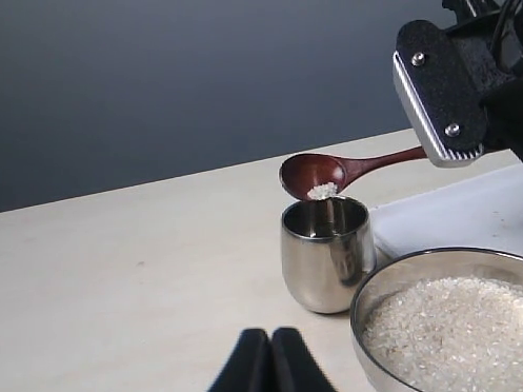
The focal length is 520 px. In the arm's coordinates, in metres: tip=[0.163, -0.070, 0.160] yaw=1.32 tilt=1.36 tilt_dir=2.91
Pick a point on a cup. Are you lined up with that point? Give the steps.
Cup: at (326, 257)
Spot straight below the gripper: below the image
Error right in the image ~ 0.035 m
Error up in the image ~ 0.237 m
Image right, in the arm's axes = (cos(yaw), sin(yaw)) = (cos(1.32), sin(1.32)) = (0.248, 0.969)
Image up, in the arm's axes = (-sin(yaw), cos(yaw)) = (-0.969, 0.248)
Move = error right * image right + error up * image up = 0.035 * (0.248, 0.969) + 0.237 * (-0.969, 0.248) = (-0.221, 0.093) m
Target = tip + move = (0.163, -0.070) + (-0.221, 0.093) = (-0.058, 0.023) m
Length of the move = sqrt((-0.221)**2 + 0.093**2) = 0.240 m
Lined up (within 0.02 m)? 0.240 >= 0.02, so no
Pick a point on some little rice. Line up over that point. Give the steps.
Little rice: at (322, 191)
Spot straight below the gripper: below the image
Error right in the image ~ 0.039 m
Error up in the image ~ 0.303 m
Image right, in the arm's axes = (cos(yaw), sin(yaw)) = (cos(1.32), sin(1.32)) = (0.248, 0.969)
Image up, in the arm's axes = (-sin(yaw), cos(yaw)) = (-0.969, 0.248)
Move = error right * image right + error up * image up = 0.039 * (0.248, 0.969) + 0.303 * (-0.969, 0.248) = (-0.284, 0.113) m
Target = tip + move = (0.163, -0.070) + (-0.284, 0.113) = (-0.121, 0.043) m
Length of the move = sqrt((-0.284)**2 + 0.113**2) = 0.306 m
Lined up already (within 0.02 m)? 0.306 >= 0.02, so no
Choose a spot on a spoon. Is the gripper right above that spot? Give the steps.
Spoon: at (334, 171)
Spot straight below the gripper: below the image
Error right in the image ~ 0.051 m
Error up in the image ~ 0.323 m
Image right, in the arm's axes = (cos(yaw), sin(yaw)) = (cos(1.32), sin(1.32)) = (0.248, 0.969)
Image up, in the arm's axes = (-sin(yaw), cos(yaw)) = (-0.969, 0.248)
Move = error right * image right + error up * image up = 0.051 * (0.248, 0.969) + 0.323 * (-0.969, 0.248) = (-0.300, 0.130) m
Target = tip + move = (0.163, -0.070) + (-0.300, 0.130) = (-0.137, 0.060) m
Length of the move = sqrt((-0.300)**2 + 0.130**2) = 0.327 m
Lined up (within 0.02 m)? 0.327 >= 0.02, so no
